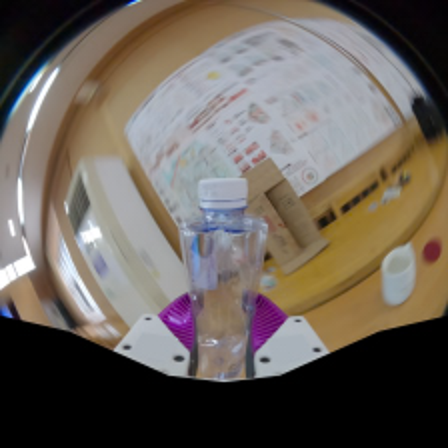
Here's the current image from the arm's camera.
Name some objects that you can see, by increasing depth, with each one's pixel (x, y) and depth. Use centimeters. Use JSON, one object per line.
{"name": "brown cardboard box", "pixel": [281, 245], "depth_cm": 67.4}
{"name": "large white poster", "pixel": [277, 91], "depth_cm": 70.3}
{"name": "white air conditioner", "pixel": [127, 253], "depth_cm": 75.8}

